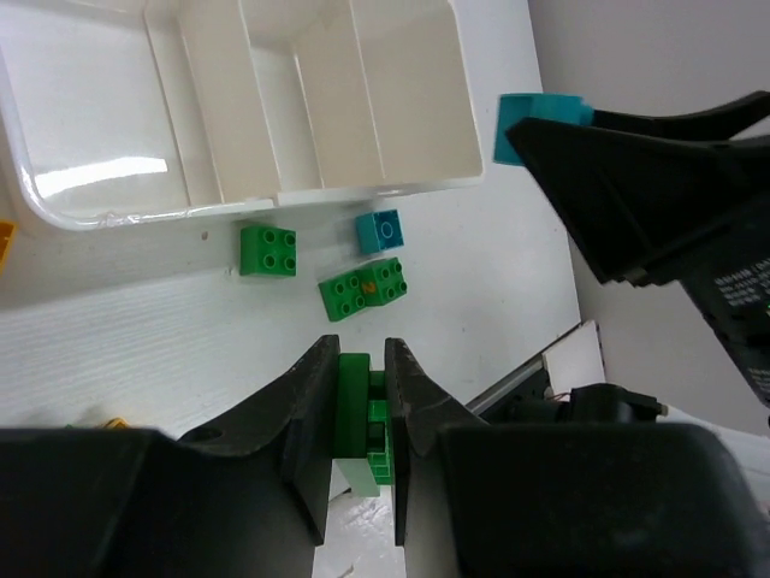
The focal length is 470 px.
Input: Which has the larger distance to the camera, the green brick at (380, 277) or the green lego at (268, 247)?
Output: The green brick
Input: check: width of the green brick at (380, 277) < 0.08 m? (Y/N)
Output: Y
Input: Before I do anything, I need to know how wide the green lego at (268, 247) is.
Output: 3.6 cm
